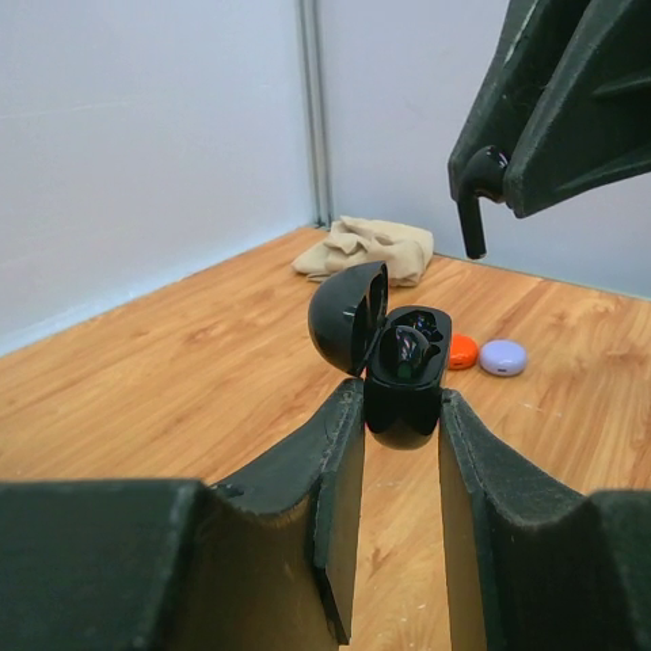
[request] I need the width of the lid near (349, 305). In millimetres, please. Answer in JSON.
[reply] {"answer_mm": 20}
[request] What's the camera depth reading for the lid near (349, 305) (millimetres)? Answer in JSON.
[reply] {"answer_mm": 135}
